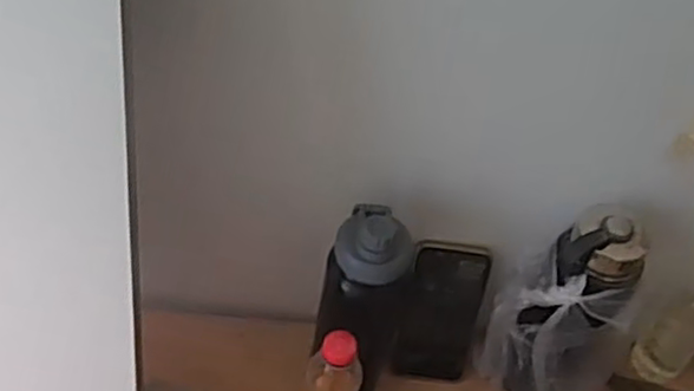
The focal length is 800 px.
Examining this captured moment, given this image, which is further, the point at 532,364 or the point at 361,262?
the point at 532,364

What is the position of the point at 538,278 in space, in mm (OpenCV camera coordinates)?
(178, 77, 742)

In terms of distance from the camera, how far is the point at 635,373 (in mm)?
926

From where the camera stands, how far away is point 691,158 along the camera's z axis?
70.5 centimetres

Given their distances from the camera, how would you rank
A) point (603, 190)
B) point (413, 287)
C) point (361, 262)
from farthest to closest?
point (413, 287) > point (603, 190) > point (361, 262)

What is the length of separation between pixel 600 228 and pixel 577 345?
0.128 meters

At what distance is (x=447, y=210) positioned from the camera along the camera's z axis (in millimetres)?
807

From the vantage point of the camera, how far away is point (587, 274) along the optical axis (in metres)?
0.713

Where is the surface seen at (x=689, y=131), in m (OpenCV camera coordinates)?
(0.290, -0.054, 0.681)

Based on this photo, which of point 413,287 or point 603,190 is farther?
point 413,287

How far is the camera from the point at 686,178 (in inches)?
28.10

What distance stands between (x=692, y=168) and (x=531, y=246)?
16.7cm

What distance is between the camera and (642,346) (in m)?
0.912

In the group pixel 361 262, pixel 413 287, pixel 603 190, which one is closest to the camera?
pixel 361 262

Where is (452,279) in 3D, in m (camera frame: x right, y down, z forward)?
(0.110, 0.087, 0.831)

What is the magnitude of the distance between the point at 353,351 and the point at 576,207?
25.8 centimetres

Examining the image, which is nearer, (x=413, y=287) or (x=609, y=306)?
(x=609, y=306)

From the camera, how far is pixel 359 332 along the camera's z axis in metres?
0.766

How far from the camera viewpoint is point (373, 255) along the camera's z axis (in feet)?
2.207

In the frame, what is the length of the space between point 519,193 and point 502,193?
0.017m

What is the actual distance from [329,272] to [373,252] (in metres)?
0.071

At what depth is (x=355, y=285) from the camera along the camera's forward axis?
71.4 cm

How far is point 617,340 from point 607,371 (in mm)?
46
